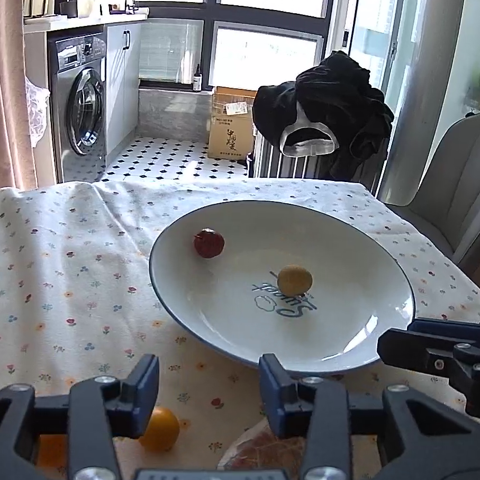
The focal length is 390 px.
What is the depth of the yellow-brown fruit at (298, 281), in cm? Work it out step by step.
Physical size ~ 2.8 cm
Edge pixels: (277, 281), (312, 281)
Size in pixels = 312 - 277 = 35 px
Depth = focal length * physical size / size in pixels = 390 * 2.8 / 35 = 31.2 cm
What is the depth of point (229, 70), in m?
2.528
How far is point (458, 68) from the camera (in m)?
0.947
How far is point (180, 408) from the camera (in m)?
0.229
